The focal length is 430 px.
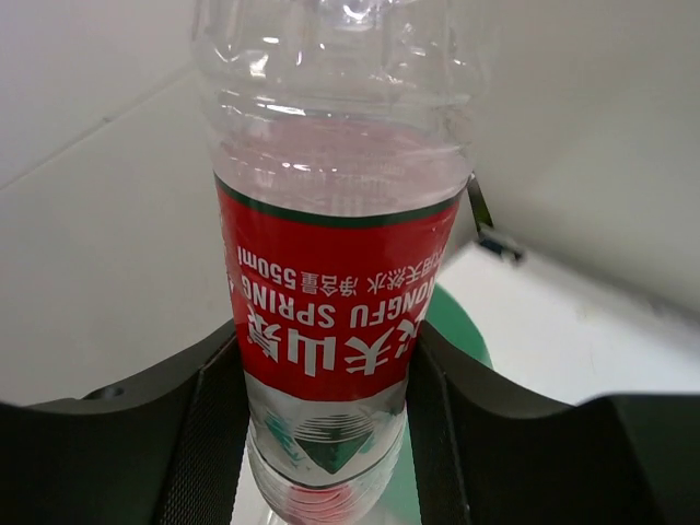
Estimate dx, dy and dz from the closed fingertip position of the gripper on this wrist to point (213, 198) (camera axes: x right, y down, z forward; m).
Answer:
(-0.189, -0.118, 0.462)

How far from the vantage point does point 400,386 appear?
0.120 m

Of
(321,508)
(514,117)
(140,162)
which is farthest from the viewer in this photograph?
(514,117)

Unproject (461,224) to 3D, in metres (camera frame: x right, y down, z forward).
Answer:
(0.232, -0.093, 0.898)

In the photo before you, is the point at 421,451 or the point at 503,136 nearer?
the point at 421,451

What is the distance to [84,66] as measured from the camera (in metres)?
0.470

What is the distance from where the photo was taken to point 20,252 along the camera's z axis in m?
0.522

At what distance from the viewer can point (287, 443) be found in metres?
0.122

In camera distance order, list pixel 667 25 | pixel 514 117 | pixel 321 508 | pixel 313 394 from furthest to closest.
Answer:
pixel 514 117 > pixel 667 25 > pixel 321 508 > pixel 313 394

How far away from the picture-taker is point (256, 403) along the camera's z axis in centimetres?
12.3

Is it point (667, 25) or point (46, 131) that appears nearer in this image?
point (667, 25)

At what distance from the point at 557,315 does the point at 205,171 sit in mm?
569

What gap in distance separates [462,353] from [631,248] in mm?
607

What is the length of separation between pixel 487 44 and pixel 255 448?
545mm

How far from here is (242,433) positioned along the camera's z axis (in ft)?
0.408

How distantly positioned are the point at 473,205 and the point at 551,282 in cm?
24.4

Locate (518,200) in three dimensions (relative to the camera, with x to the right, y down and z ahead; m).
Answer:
(0.289, -0.117, 0.731)

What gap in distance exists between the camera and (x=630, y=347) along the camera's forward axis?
584mm

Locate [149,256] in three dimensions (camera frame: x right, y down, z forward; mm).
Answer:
(-285, -18, 604)

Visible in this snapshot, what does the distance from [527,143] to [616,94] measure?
167 millimetres

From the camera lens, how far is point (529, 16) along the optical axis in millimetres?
464

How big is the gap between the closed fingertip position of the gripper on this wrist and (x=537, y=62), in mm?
490

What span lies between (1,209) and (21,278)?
9.3cm

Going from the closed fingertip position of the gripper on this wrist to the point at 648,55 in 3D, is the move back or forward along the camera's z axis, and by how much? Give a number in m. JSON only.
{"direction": "forward", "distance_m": 0.243}

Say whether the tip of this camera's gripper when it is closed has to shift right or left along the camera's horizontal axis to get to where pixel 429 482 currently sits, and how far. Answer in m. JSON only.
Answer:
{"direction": "right", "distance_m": 0.025}

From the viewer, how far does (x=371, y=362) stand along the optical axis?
0.105 meters

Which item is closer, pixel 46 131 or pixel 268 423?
pixel 268 423
